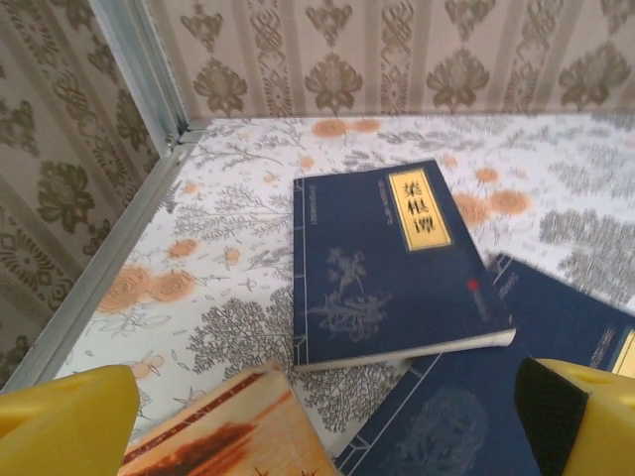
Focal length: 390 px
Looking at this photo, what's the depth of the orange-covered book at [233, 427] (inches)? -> 7.6
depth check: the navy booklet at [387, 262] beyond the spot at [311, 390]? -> yep
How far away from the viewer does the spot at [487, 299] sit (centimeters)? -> 23.7
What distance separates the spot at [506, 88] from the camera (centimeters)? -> 43.4
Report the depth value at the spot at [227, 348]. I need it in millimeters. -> 255
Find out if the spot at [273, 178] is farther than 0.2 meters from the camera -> yep
